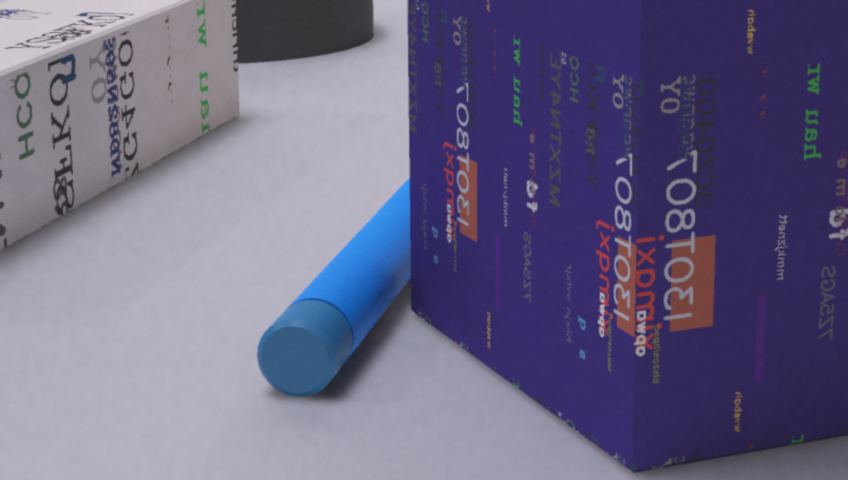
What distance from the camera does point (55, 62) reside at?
455 mm

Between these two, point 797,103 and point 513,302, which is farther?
point 513,302

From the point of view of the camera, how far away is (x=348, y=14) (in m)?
0.669

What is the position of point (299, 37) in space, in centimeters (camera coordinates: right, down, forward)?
(-4.1, -6.6, 65.5)

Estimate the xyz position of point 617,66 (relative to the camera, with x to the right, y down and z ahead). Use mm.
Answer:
(29, -26, 299)

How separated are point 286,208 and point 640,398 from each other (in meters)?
0.178

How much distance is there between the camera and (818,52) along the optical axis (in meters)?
0.304

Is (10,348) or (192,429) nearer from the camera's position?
(192,429)

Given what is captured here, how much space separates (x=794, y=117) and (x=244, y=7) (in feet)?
1.187

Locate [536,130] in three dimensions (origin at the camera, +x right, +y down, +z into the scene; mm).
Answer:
(18, -18, 328)

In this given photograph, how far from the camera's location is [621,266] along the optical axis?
12.03 inches

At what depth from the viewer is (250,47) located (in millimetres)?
648

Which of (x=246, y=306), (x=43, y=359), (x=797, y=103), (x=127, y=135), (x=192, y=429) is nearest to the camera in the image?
(x=797, y=103)

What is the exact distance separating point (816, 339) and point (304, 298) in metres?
0.091

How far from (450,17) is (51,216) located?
0.140 metres

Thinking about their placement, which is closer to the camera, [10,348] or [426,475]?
[426,475]

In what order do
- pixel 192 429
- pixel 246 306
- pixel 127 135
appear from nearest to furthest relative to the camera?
pixel 192 429, pixel 246 306, pixel 127 135

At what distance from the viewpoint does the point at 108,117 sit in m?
0.484

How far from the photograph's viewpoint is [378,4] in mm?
765

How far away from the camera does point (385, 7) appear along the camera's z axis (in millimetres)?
758

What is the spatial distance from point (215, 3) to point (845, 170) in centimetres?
27.0

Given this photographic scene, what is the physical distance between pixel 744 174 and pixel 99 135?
0.711ft

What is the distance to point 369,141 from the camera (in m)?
0.537
